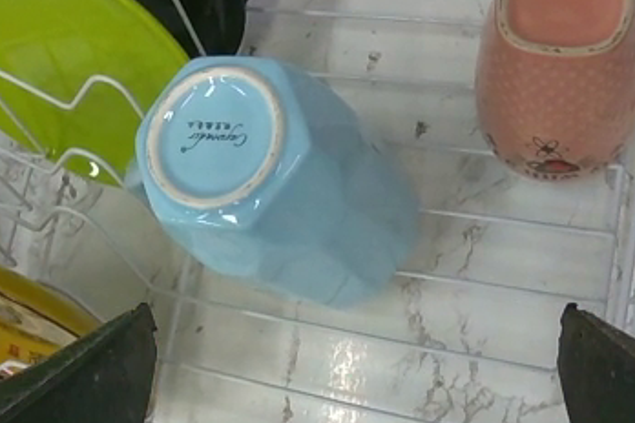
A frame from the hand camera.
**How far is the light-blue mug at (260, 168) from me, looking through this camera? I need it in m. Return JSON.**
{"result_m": 0.214}

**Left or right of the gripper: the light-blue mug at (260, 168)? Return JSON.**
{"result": "left"}

